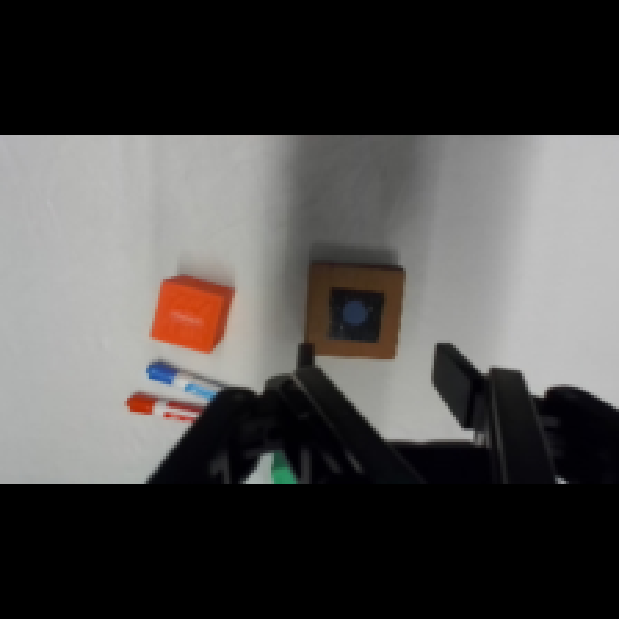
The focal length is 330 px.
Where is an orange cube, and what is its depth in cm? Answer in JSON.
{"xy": [192, 313], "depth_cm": 30.1}
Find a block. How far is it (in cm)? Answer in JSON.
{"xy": [352, 310], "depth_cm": 31.6}
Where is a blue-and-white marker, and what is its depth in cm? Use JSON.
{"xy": [158, 371], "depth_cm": 34.8}
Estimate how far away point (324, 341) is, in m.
0.322
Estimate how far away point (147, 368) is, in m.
0.347
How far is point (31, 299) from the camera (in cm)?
34.4
